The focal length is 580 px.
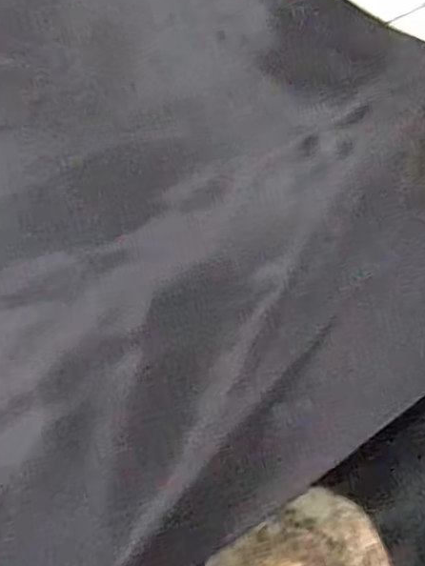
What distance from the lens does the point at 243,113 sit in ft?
3.302

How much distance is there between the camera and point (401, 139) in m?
0.752

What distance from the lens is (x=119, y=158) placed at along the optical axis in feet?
3.325

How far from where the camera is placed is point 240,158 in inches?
36.14

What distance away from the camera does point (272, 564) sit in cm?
43.3

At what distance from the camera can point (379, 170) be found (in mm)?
736

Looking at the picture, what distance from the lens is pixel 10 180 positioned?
96.5 centimetres

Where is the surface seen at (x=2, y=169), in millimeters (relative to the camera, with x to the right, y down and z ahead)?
(-332, -185, 964)

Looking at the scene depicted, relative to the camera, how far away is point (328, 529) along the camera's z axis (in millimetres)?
439

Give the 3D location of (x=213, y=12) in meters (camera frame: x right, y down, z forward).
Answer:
(0.006, -0.486, 1.029)

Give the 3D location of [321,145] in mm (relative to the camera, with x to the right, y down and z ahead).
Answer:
(164, -206, 843)

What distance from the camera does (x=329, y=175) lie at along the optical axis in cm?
78.0

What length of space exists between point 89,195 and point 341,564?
0.719 meters
